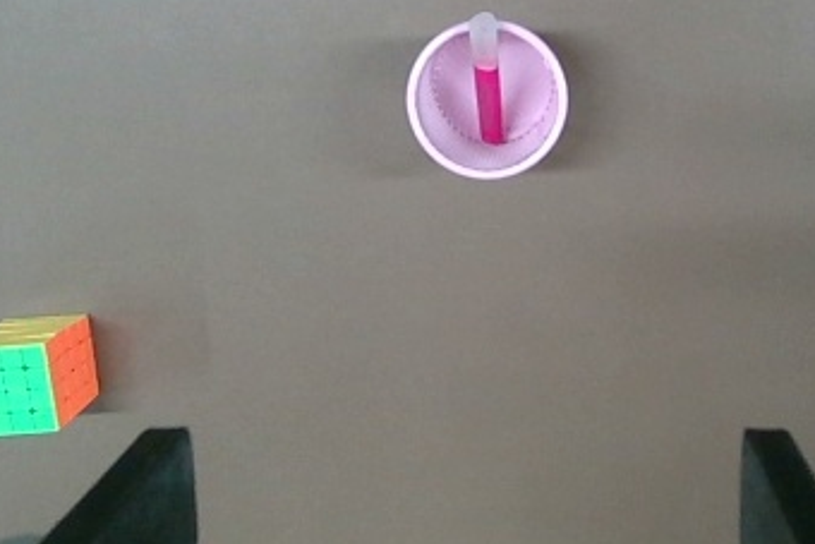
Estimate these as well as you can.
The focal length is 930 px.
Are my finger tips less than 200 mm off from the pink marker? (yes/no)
No.

